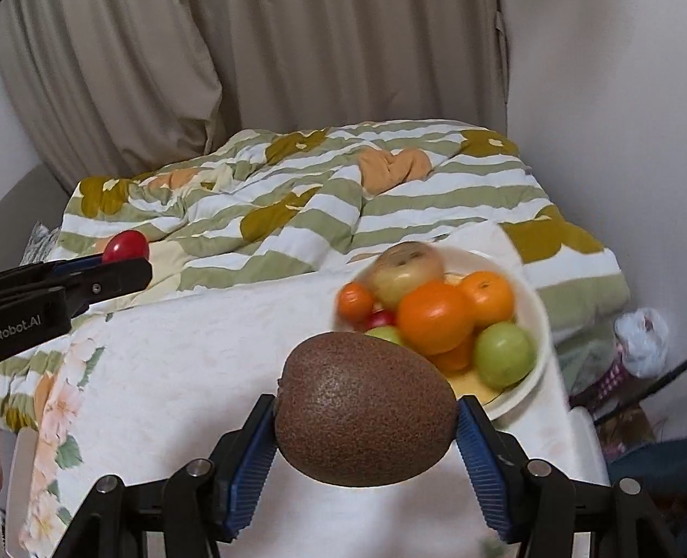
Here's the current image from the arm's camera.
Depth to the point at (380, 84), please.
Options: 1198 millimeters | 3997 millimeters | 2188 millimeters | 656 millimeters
1198 millimeters
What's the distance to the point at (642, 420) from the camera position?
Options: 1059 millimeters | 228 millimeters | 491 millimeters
491 millimeters
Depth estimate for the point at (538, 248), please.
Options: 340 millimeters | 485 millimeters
485 millimeters
